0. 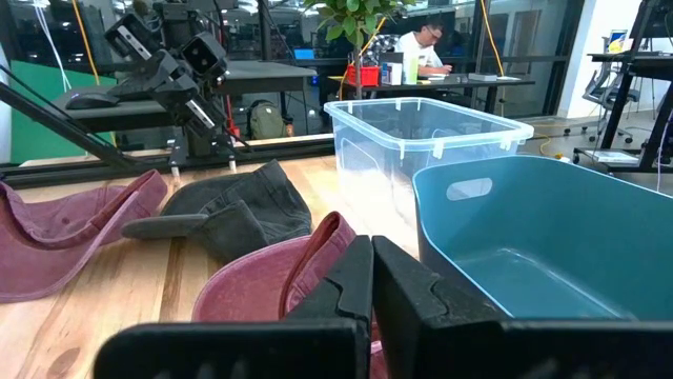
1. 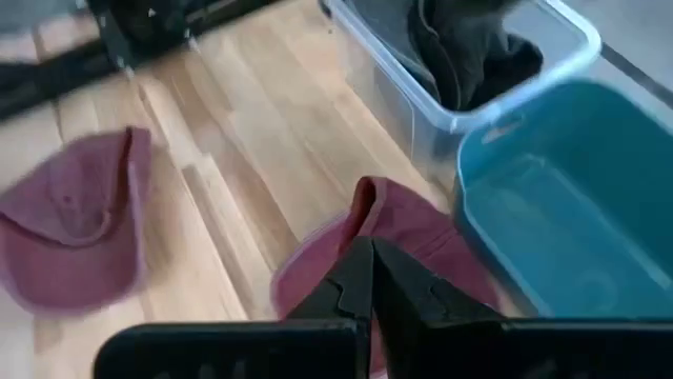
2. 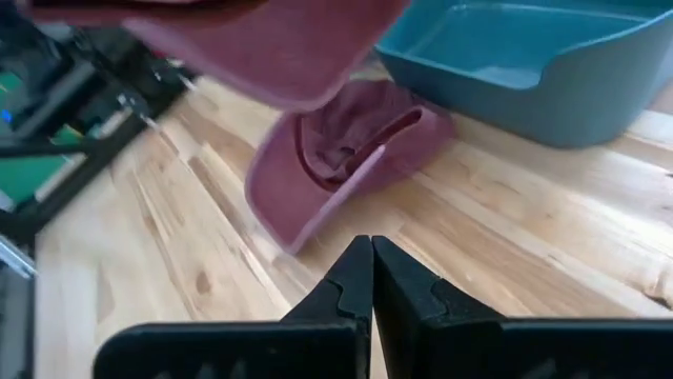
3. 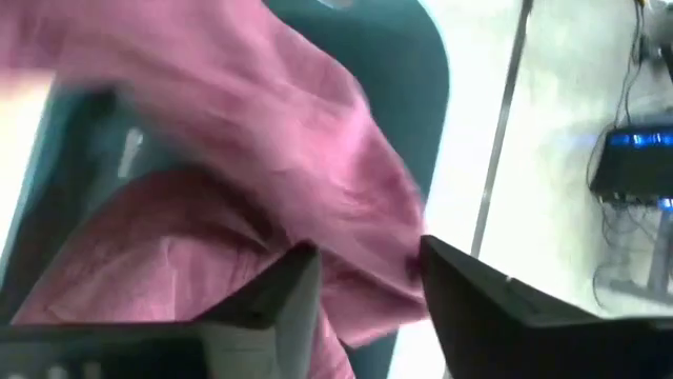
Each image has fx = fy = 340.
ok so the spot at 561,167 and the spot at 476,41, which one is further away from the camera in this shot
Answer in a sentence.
The spot at 561,167 is further away.
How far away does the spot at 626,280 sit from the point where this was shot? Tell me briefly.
Estimated at 222.5cm.
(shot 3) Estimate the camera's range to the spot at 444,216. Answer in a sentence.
That's 154.7cm.
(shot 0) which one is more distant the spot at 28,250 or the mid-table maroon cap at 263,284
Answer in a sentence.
I'd go with the spot at 28,250.
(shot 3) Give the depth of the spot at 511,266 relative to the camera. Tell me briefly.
Somewhere near 179.4cm.
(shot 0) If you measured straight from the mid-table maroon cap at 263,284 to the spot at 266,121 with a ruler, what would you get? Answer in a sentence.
I'd say 302.4cm.
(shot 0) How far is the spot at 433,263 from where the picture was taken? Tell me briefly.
Depth: 29.9cm.
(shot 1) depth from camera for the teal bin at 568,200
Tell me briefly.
39.4cm or so.
